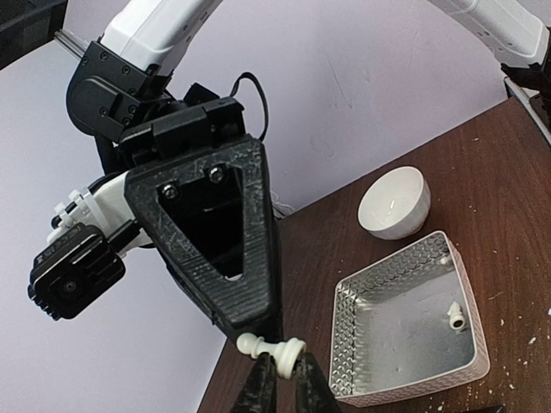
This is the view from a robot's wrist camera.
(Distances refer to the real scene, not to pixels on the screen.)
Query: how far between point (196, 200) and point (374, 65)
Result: Just about 0.531 meters.
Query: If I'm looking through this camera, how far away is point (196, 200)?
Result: Around 0.123 meters.
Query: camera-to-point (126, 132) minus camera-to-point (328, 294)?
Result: -0.354 meters, approximately.
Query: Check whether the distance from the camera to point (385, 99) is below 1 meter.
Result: Yep.
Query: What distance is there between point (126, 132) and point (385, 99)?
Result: My estimate is 0.557 meters.
